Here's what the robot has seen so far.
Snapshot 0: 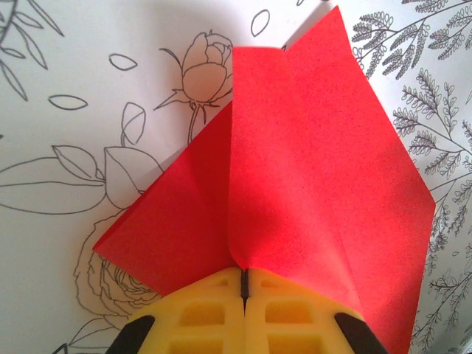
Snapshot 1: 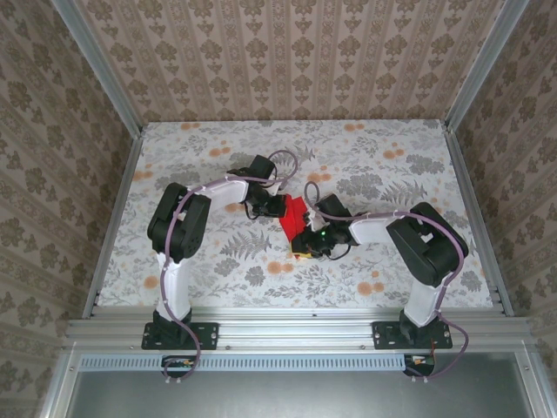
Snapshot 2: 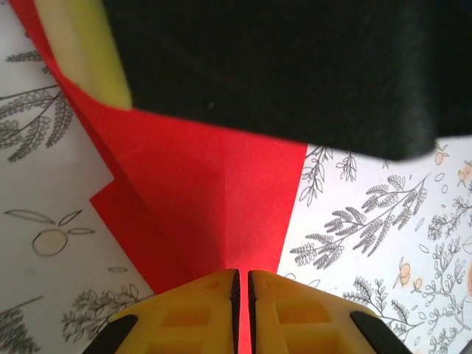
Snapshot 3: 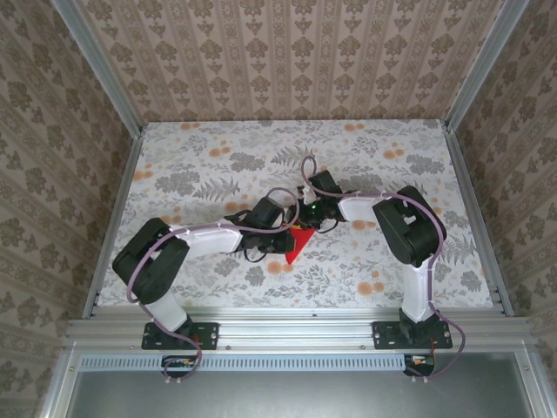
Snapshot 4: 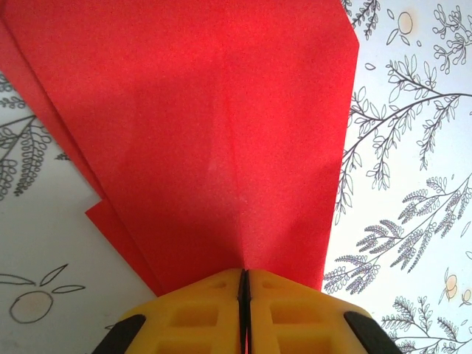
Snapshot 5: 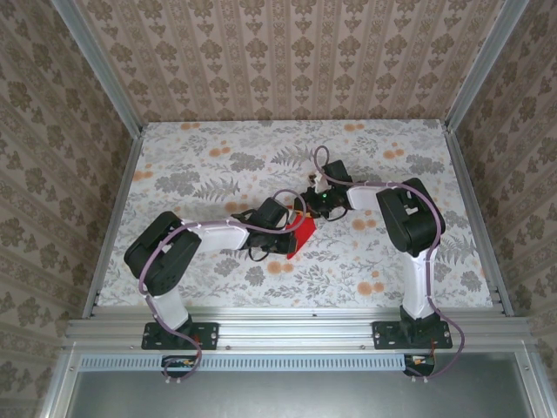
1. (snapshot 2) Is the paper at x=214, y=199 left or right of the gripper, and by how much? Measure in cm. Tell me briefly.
Maybe 1 centimeter to the left.
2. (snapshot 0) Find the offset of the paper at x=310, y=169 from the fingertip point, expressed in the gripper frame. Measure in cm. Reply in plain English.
2 centimeters to the right, 3 centimeters up and 2 centimeters forward to reach the paper at x=310, y=169.
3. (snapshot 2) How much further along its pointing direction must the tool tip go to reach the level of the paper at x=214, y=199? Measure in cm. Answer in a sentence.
That'd be 2 centimeters.
